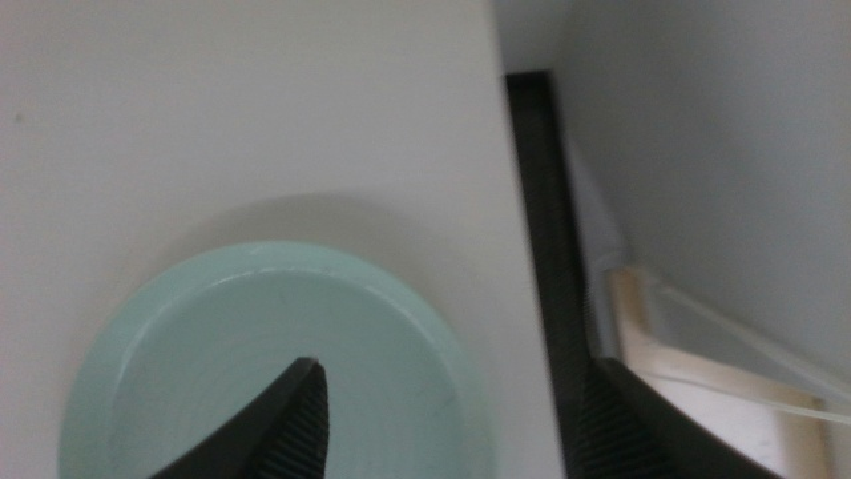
Is the mint green bowl at column 258, row 305 sitting left or right of the fingertips?
Answer:
left
What distance is the mint green bowl at column 258, row 305 from the camera at (centimeters)? Just the number.
Answer:
27.6
